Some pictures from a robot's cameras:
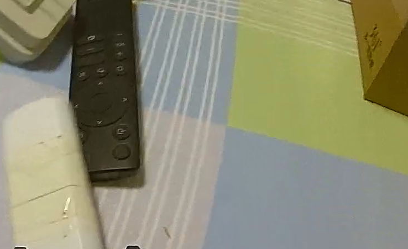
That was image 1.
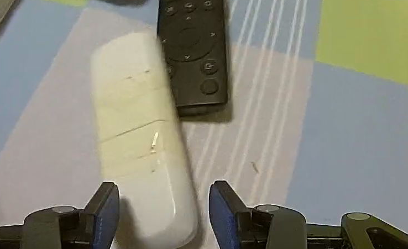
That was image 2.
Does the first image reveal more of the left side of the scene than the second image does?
no
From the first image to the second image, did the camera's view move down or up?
down
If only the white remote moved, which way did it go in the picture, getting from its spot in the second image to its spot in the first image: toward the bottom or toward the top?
toward the bottom
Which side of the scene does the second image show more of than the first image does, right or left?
left
